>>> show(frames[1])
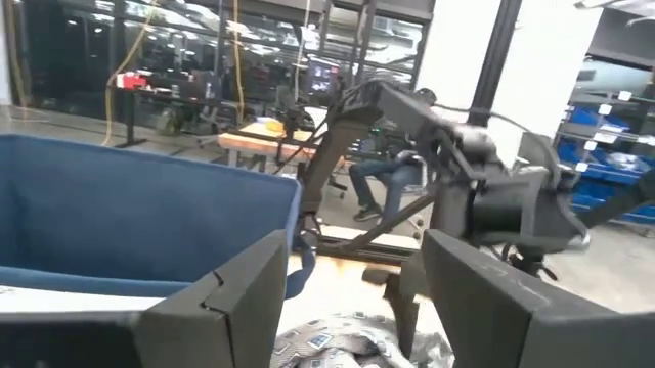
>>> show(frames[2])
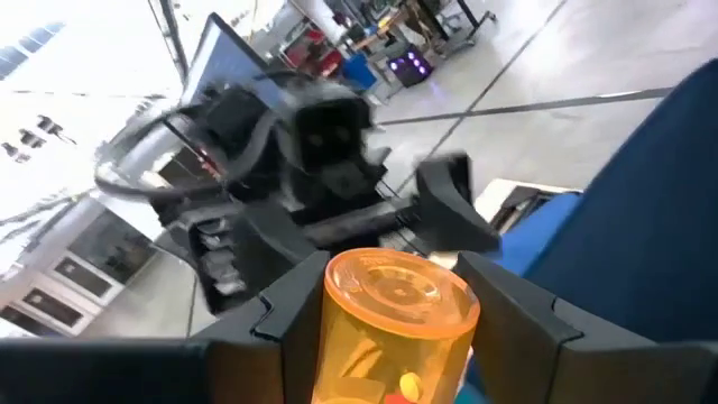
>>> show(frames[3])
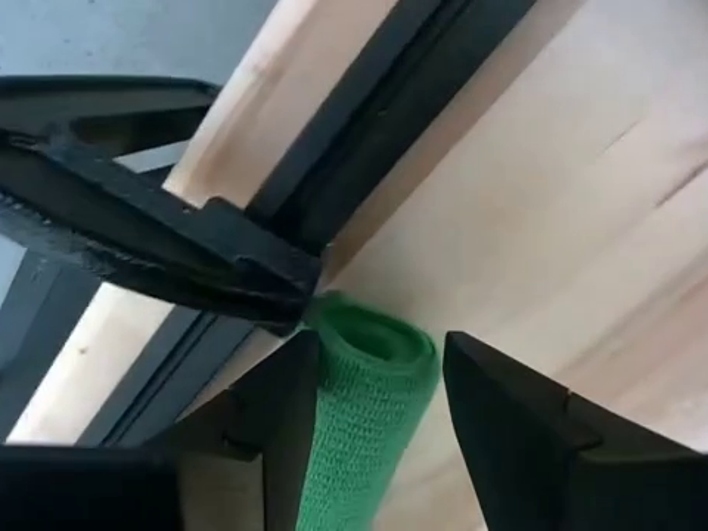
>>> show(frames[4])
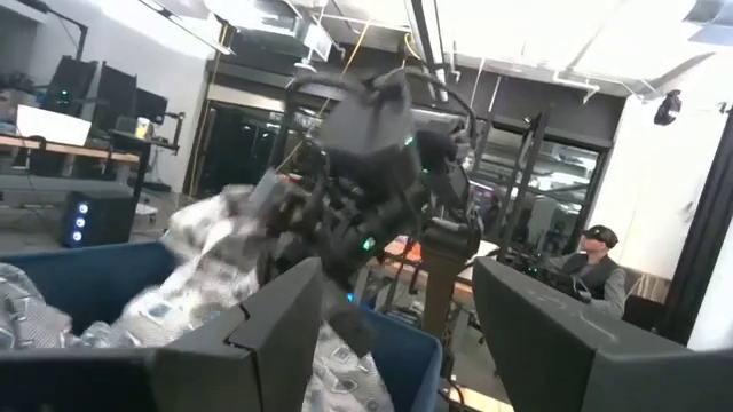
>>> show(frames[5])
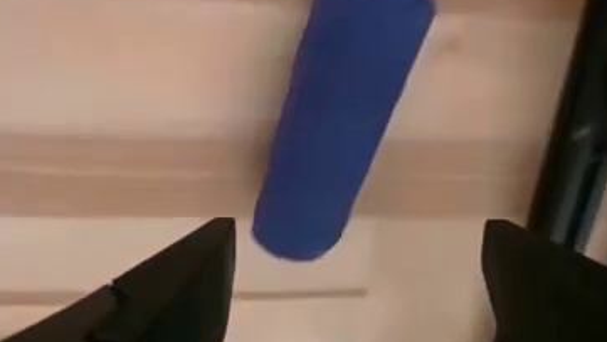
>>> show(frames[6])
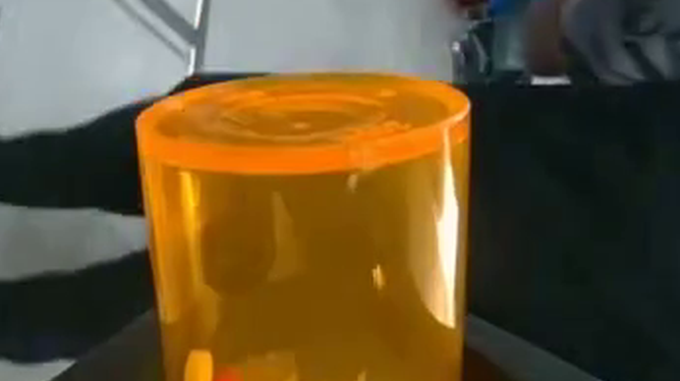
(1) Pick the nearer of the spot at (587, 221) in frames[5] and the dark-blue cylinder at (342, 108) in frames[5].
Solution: dark-blue cylinder at (342, 108) in frames[5]
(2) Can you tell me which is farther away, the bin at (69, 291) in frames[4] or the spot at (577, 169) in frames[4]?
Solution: spot at (577, 169) in frames[4]
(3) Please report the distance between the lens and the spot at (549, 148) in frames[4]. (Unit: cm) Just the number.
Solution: 447.4
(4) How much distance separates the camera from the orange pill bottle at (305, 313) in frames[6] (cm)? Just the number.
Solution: 7.5
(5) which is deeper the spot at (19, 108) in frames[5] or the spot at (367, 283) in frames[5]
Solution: spot at (367, 283) in frames[5]
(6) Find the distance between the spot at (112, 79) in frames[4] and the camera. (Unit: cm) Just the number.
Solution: 340.2
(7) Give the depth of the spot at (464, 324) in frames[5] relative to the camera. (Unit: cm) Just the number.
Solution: 28.4
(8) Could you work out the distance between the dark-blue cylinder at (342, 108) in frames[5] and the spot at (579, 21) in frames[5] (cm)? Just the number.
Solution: 11.0
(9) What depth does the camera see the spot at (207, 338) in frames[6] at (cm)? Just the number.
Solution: 7.5
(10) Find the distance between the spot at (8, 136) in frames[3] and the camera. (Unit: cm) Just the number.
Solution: 9.5
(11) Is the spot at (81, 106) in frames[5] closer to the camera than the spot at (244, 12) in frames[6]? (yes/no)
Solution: Yes
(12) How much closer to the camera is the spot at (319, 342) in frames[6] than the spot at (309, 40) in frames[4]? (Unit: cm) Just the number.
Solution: 452.2
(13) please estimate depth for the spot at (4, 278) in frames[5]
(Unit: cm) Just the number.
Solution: 23.4
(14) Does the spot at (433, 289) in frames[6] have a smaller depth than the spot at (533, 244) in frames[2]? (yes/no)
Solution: Yes
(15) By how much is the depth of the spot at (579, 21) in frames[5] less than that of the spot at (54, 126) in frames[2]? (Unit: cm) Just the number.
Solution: 365.7
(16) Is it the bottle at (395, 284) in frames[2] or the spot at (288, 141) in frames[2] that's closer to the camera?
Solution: bottle at (395, 284) in frames[2]
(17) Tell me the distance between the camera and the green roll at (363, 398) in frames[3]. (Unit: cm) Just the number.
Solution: 10.6
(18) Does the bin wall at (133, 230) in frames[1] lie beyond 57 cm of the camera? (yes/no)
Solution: No
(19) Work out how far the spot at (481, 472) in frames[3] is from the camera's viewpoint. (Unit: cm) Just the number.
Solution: 8.6
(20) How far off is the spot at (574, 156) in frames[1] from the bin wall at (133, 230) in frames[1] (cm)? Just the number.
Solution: 501.0
